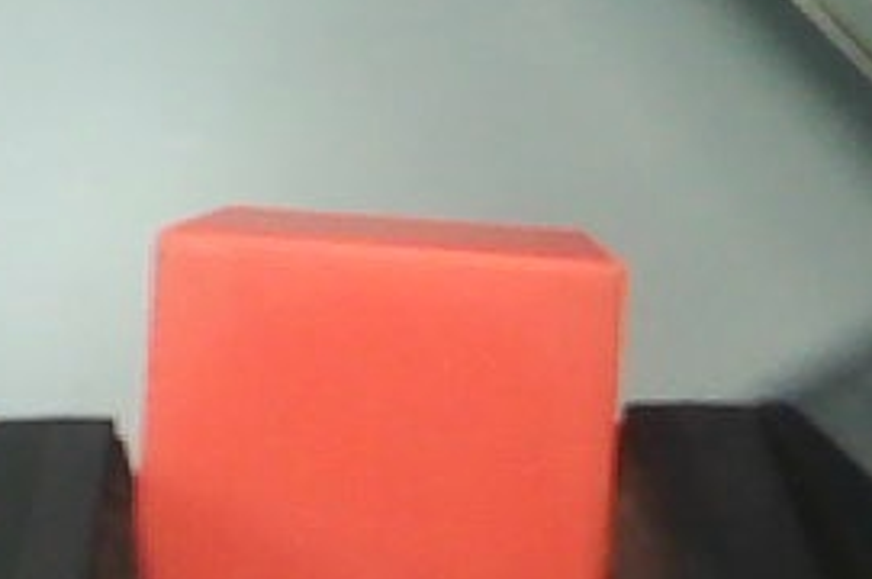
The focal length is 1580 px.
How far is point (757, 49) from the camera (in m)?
1.265
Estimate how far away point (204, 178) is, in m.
1.214
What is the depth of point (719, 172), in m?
1.211
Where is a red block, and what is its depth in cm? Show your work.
Location: (378, 464)
Opposite edges: (142, 458), (611, 490)
Size in the image = √((611 − 142)² + (490 − 458)²) = 470 px
Physical size ≈ 3.3 cm
Distance = focal length × physical size ÷ size in the image = 1580 × 3.3 ÷ 470 = 11.1 cm
